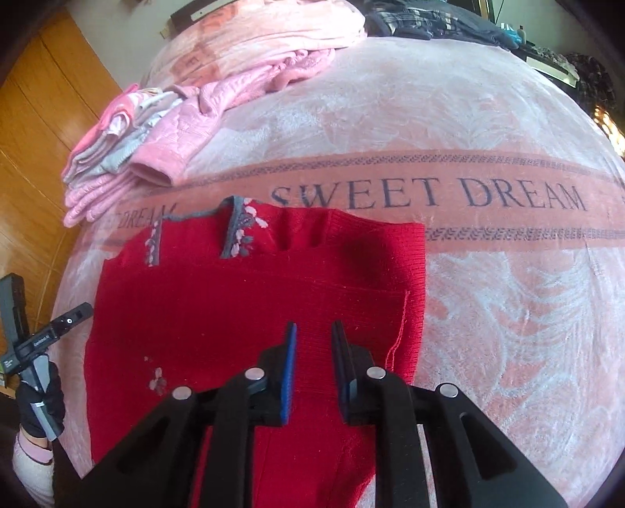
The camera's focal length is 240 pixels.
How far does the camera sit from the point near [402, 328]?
Roughly 0.154 meters from the viewpoint.
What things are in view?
Bed, clothes, grippers, gloved hand
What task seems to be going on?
Someone seems to be folding clothes using hand-held grippers.
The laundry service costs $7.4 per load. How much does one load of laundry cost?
One load of laundry costs $7.4.
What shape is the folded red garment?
It is roughly rectangular.
